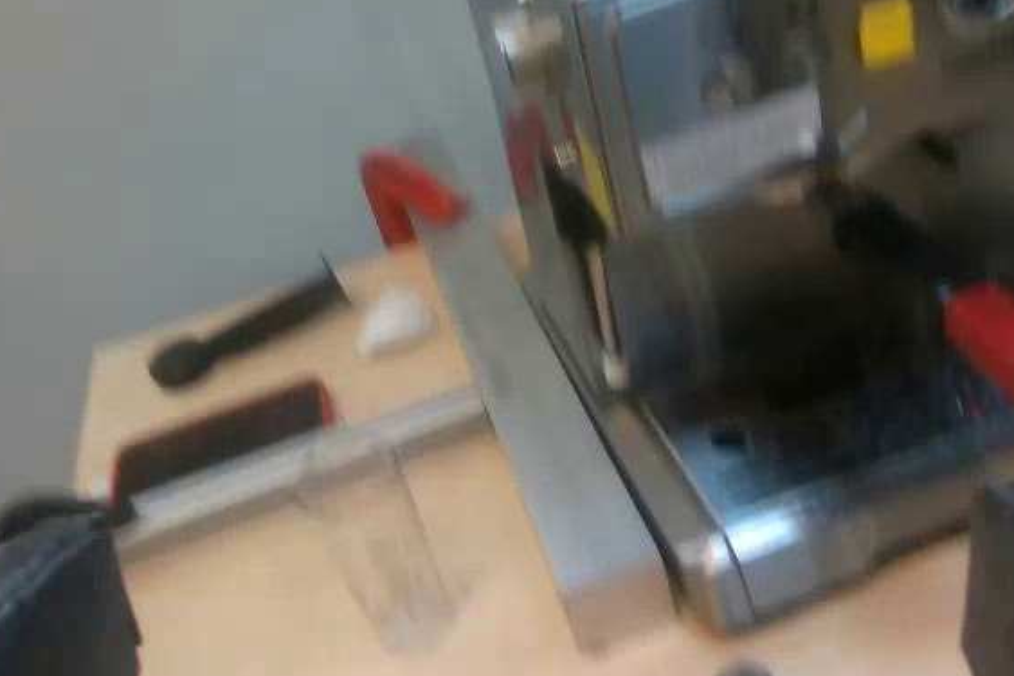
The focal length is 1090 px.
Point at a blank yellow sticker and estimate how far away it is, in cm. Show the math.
Pixel: (885, 29)
Edges: (857, 31), (914, 28)
Span in the image = sqrt((914 - 857)**2 + (31 - 28)**2) = 57 px
Real span ~ 2.2 cm
Depth = focal length * real span / span in the image = 1090 * 2.2 / 57 = 42.1 cm
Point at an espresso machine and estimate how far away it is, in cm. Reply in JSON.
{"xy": [764, 141], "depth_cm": 40.6}
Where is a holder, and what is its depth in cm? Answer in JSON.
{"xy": [982, 325], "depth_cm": 37.5}
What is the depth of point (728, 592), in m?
0.502
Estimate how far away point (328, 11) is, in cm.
90.1
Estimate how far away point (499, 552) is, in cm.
60.5
